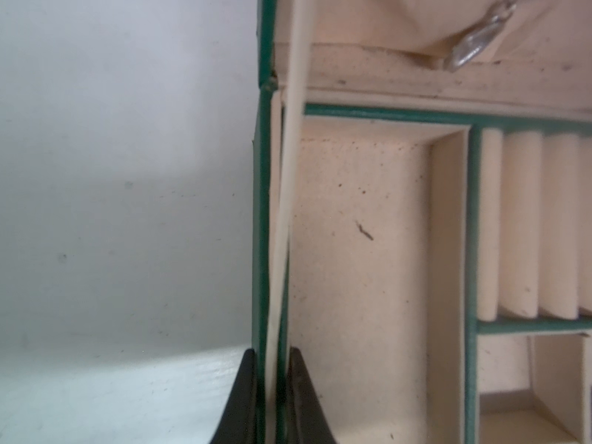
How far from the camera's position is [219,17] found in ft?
0.41

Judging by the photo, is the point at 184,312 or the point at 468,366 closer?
the point at 468,366

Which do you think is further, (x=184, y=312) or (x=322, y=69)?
(x=184, y=312)

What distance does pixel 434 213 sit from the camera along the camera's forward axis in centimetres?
10.2

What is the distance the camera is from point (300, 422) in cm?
6.3

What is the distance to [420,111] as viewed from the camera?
0.09 metres

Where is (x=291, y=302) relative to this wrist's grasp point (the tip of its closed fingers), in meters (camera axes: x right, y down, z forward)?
(0.007, -0.020, 0.003)

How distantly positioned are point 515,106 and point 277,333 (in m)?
0.11

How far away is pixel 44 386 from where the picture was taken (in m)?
0.11

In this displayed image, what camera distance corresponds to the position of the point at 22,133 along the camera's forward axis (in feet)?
0.35

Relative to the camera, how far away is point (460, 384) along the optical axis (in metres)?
0.10

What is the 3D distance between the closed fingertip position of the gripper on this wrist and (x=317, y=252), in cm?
4.2

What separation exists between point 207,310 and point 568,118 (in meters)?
0.16

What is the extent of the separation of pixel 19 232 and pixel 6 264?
0.051 feet

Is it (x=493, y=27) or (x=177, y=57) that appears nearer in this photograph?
(x=493, y=27)

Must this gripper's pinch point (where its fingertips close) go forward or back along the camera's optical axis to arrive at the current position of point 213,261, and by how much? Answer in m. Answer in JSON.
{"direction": "forward", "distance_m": 0.032}

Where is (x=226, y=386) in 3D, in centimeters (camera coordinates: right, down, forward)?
(-3.7, 8.1, 13.0)

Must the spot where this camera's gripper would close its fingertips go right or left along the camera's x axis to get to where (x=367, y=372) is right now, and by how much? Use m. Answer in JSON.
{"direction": "right", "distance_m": 0.037}

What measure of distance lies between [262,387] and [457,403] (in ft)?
0.25

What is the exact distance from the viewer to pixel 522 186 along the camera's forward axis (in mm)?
95

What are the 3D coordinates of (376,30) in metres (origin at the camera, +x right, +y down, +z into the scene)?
(0.024, -0.055, 0.078)

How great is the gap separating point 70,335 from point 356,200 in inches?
5.79

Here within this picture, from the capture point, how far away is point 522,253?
97mm

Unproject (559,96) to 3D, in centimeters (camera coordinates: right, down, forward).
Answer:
(9.1, -4.1, 9.5)

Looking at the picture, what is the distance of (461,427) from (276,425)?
7.2 cm
